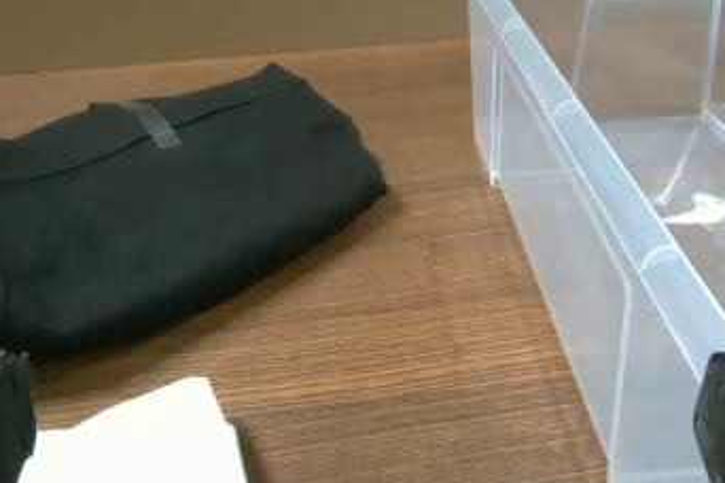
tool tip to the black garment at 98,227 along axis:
8.6 in
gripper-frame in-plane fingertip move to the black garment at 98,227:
5.4 in to the left, then 4.6 in down
